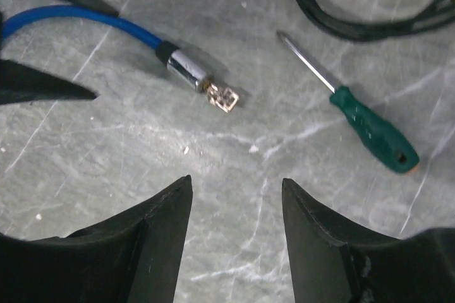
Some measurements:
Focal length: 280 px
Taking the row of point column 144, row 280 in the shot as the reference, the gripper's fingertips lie above it.
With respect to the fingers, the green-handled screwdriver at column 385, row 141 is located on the right.
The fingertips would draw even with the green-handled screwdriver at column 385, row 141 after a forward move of 6.2 centimetres.
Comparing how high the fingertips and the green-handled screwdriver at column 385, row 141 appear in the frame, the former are lower.
